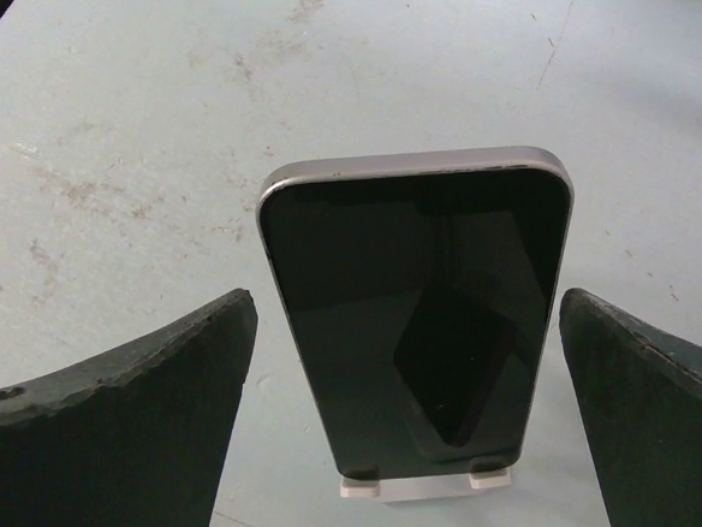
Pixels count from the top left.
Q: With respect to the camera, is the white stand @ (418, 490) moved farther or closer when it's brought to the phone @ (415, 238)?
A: closer
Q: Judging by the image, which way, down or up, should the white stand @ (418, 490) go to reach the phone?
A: up
